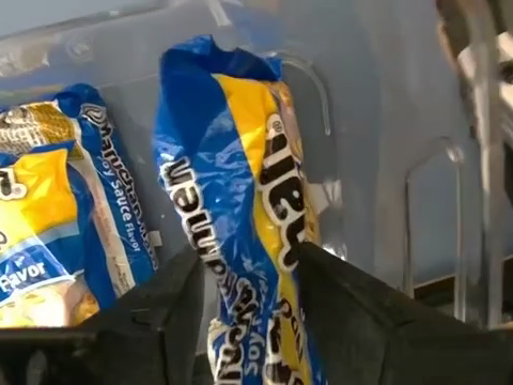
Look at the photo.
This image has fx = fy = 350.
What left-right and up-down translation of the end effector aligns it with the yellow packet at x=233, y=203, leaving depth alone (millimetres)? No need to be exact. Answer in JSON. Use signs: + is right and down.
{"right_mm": -6, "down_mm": -21}

